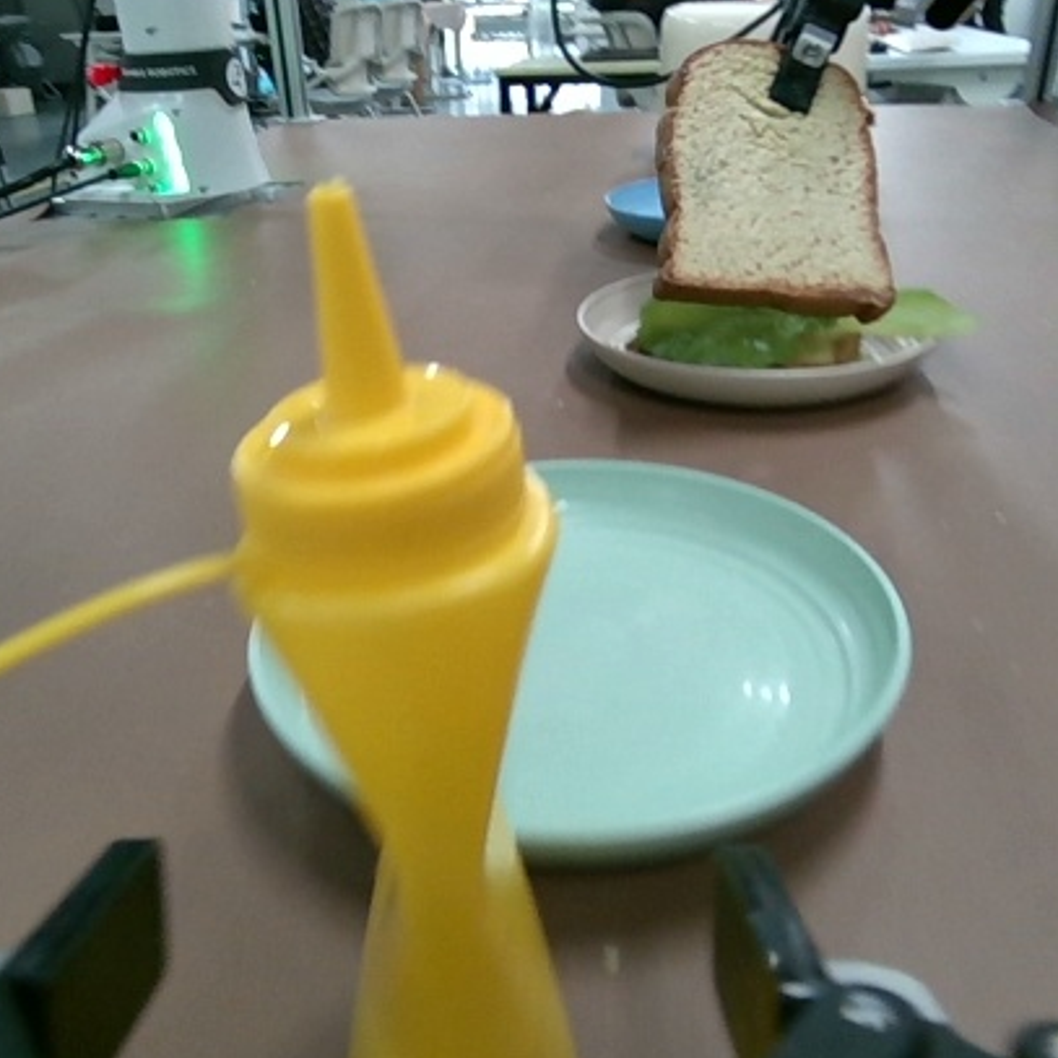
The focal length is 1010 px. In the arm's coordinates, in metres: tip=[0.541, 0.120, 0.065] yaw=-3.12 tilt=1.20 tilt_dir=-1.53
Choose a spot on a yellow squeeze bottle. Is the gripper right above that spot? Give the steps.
Yellow squeeze bottle: pixel (414, 656)
Going straight down, the gripper lands at: (447, 872)
Gap right in the image: about 0.003 m
Gap up in the image: about -0.030 m (measured in the arm's xy plane; from this camera angle, the point appears above the landing spot)
Image right, in the arm's axes = (cos(yaw), sin(yaw)) = (cos(-3.12), sin(-3.12)) = (-1.000, -0.022)
Image up, in the arm's axes = (-sin(yaw), cos(yaw)) = (0.022, -1.000)
Move = gap right * image right + gap up * image up = 0.003 * (-1.000, -0.022) + (-0.030) * (0.022, -1.000) = (-0.004, 0.030) m
Target = tip + move = (0.541, 0.120) + (-0.004, 0.030) = (0.537, 0.150) m
Length of the move = sqrt((-0.004)^2 + 0.030^2) = 0.030 m
Lined up (within 0.02 m)? 0.030 >= 0.02, so no
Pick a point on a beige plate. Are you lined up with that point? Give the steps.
Beige plate: pixel (716, 375)
Going straight down, the gripper lands at: (447, 872)
Gap right in the image: about 0.109 m
Gap up in the image: about 0.345 m
Image right, in the arm's axes = (cos(yaw), sin(yaw)) = (cos(-3.12), sin(-3.12)) = (-1.000, -0.022)
Image up, in the arm's axes = (-sin(yaw), cos(yaw)) = (0.022, -1.000)
Move = gap right * image right + gap up * image up = 0.109 * (-1.000, -0.022) + 0.345 * (0.022, -1.000) = (-0.101, -0.347) m
Target = tip + move = (0.541, 0.120) + (-0.101, -0.347) = (0.440, -0.227) m
Length of the move = sqrt((-0.101)^2 + (-0.347)^2) = 0.361 m
Lined up (within 0.02 m)? 0.361 >= 0.02, so no
